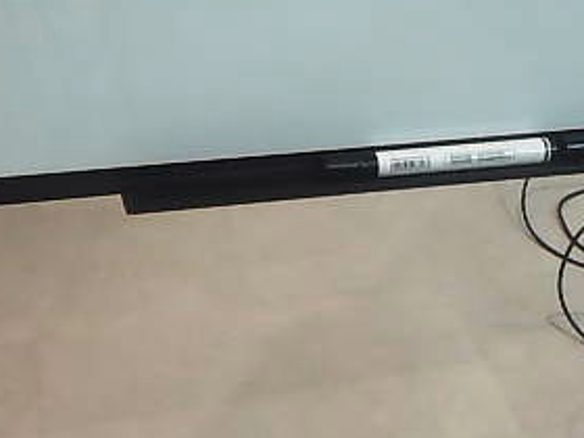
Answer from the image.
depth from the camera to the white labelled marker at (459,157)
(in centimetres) 53.4
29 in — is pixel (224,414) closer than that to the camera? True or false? False
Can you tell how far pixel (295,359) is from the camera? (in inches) 53.4
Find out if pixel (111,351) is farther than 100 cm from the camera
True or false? True
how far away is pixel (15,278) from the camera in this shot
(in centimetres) 148.1
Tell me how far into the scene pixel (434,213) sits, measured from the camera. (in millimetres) 1656
